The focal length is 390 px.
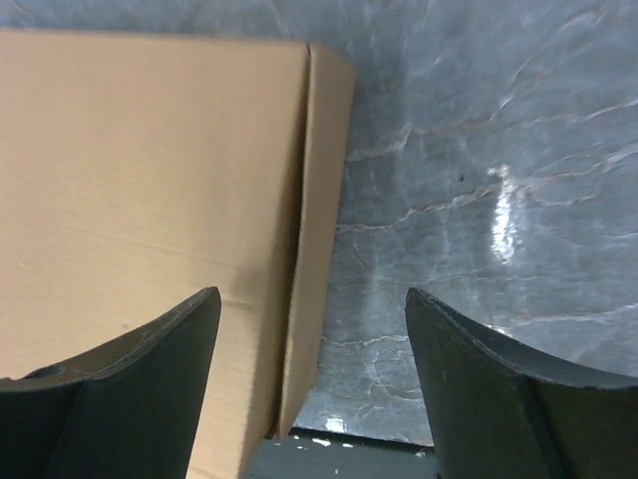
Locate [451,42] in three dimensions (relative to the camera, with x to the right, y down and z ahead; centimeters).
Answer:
(6.5, -9.6, 18.7)

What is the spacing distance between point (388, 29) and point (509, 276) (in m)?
0.141

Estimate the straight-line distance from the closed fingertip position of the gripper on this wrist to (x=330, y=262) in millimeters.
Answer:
81

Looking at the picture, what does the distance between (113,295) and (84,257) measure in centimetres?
2.4

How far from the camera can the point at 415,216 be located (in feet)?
0.688

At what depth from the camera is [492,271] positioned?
20.3cm

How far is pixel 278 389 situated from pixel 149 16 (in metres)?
0.228

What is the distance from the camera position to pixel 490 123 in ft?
0.620

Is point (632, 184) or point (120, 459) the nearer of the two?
point (120, 459)

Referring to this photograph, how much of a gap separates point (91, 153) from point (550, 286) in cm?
23.3

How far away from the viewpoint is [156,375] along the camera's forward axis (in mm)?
90

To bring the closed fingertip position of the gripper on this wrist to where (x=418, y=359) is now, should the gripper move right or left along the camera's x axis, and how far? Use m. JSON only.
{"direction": "right", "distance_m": 0.036}

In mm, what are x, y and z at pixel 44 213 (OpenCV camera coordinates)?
(-135, -14, 191)

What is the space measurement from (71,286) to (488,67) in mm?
229

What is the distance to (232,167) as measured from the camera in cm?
15.7

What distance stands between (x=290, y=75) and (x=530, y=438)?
0.134m

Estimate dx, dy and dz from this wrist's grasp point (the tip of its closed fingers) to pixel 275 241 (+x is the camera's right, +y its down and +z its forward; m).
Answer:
(-0.015, -0.020, 0.007)

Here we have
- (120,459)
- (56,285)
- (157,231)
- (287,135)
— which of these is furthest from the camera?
(56,285)

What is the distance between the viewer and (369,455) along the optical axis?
0.815 feet

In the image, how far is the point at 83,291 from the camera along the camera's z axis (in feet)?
0.617

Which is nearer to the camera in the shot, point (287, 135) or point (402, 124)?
point (287, 135)

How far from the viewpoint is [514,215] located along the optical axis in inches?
7.65

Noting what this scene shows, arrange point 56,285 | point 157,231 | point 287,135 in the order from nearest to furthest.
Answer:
point 287,135 < point 157,231 < point 56,285

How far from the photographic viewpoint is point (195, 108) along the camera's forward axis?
160mm

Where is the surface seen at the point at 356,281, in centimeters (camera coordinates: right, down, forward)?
(2.3, 2.4, 22.8)

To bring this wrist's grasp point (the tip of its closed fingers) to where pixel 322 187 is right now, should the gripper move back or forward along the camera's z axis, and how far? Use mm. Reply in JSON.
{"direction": "forward", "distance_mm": 30}

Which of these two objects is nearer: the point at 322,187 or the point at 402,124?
the point at 322,187
